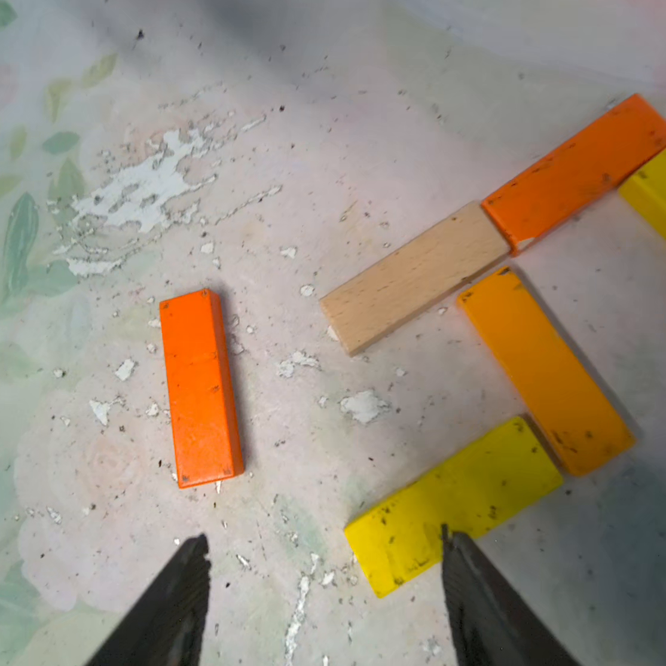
**Question:** Is the breadth of the tan bar smaller than 20 millimeters? (yes/no)
**Answer:** No

**Question:** What's your best estimate of how long the tan bar is, in mm? Number only.
**Answer:** 90

**Question:** Looking at this photo, what's the depth of the tan bar, in mm? Number only.
**Answer:** 194

